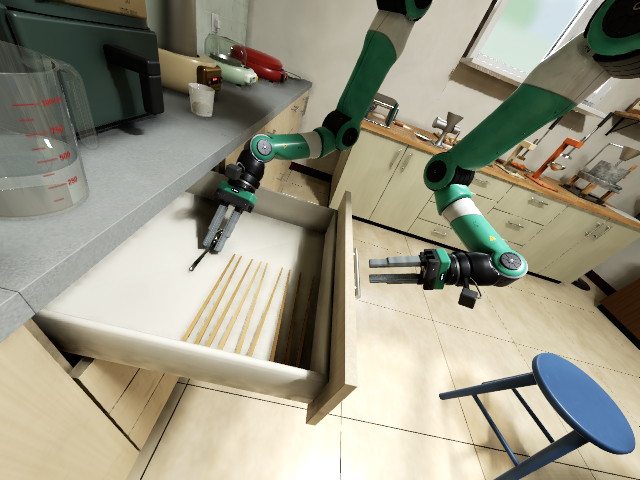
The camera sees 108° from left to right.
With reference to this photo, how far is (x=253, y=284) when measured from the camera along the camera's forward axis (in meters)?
0.502

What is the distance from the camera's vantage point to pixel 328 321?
15.22 inches

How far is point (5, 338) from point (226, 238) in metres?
0.343

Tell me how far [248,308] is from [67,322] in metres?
0.243

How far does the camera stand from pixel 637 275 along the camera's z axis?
2350mm

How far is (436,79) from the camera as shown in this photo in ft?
6.329

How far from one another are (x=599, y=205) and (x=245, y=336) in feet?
9.436

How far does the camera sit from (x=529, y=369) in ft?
4.608

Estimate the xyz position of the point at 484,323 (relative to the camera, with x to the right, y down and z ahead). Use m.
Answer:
(1.119, 0.568, 1.592)

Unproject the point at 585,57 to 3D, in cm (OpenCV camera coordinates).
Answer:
(37.2, -25.6, 32.8)

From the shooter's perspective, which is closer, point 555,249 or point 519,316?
point 519,316

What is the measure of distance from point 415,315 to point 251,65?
1745 mm

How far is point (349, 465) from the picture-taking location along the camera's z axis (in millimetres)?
823

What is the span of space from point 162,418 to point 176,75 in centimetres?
108.1

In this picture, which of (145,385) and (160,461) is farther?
(160,461)

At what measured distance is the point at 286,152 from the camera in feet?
1.845

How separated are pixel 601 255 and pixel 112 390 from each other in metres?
3.282

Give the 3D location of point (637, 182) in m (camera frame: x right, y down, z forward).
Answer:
(3.096, -0.561, 2.281)

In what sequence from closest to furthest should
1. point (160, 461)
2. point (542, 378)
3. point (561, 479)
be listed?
point (160, 461), point (542, 378), point (561, 479)

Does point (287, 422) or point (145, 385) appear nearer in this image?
point (145, 385)

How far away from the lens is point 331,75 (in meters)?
1.975

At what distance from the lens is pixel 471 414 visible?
3.580ft

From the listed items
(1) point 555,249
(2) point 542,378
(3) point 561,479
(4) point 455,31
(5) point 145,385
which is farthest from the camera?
(1) point 555,249
